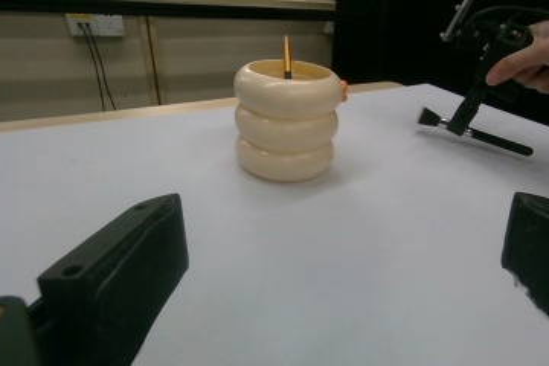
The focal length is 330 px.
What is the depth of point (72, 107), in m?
1.264
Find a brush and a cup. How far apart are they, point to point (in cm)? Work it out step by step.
Brush: pixel (430, 118), depth ≈ 46.3 cm
Cup: pixel (285, 112), depth ≈ 28.2 cm
Gap in the image plane ≈ 19.1 cm
Depth gap = 46.3 - 28.2 = 18.1 cm
Total distance = sqrt(gap in the image plane^2 + depth gap^2) = sqrt(19.1^2 + 18.1^2) = 26.3 cm
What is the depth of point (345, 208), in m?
0.299
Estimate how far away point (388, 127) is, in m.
0.481
